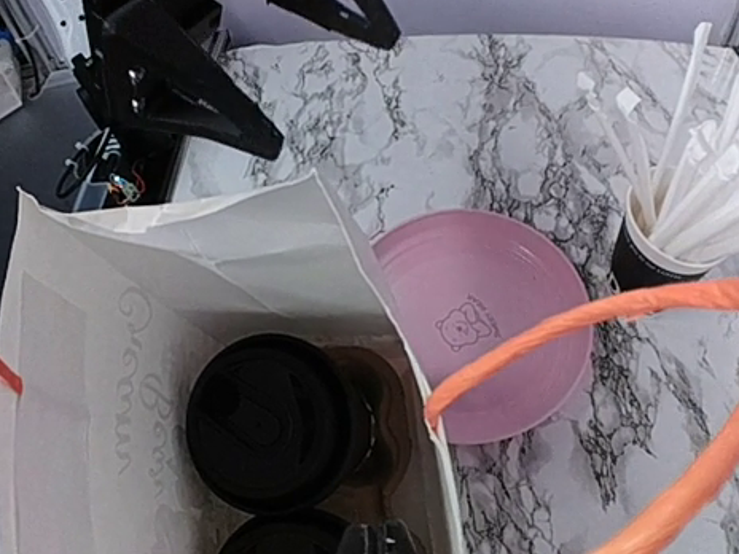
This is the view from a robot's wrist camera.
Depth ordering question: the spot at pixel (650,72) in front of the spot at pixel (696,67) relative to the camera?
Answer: No
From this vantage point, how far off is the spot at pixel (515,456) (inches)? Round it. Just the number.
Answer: 15
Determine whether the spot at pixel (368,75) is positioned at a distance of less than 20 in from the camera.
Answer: No
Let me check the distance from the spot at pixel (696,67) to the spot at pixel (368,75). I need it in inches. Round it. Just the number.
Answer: 15
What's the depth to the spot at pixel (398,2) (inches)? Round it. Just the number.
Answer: 25
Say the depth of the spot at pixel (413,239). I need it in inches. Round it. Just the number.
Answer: 18
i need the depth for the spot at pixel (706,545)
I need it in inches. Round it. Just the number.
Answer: 13
